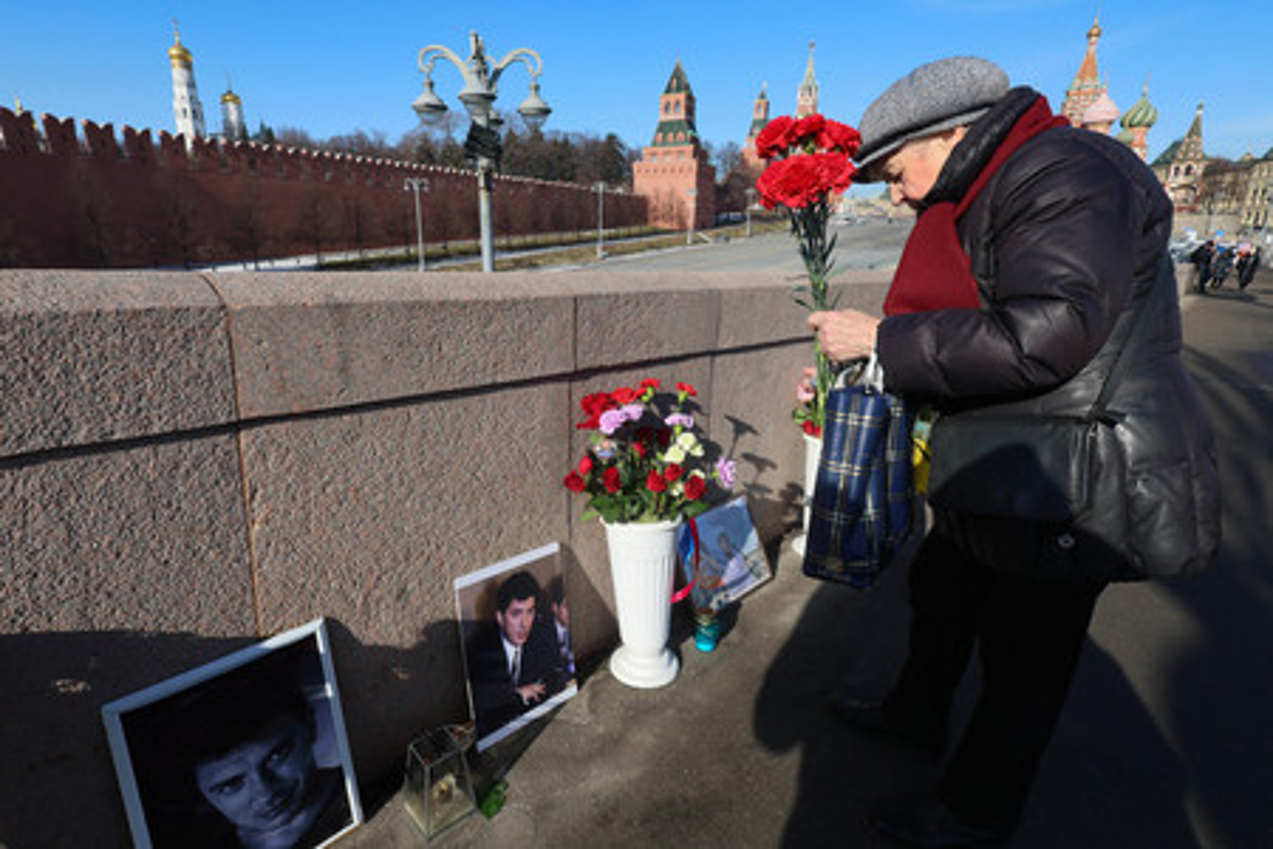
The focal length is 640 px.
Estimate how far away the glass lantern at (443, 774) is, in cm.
209.2
